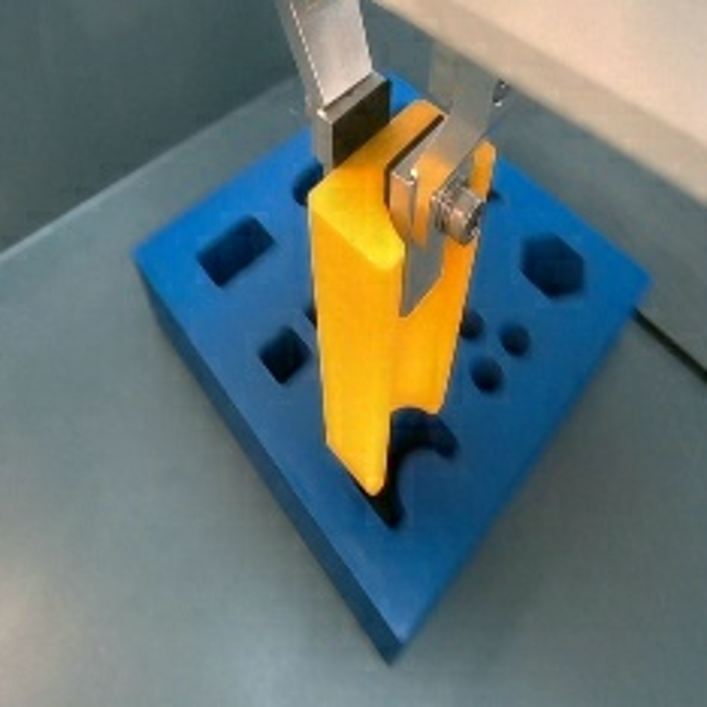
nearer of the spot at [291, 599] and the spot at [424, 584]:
The spot at [424, 584]
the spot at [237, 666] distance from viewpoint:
233 millimeters
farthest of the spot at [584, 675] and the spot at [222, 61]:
The spot at [222, 61]
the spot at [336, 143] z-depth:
124 millimeters
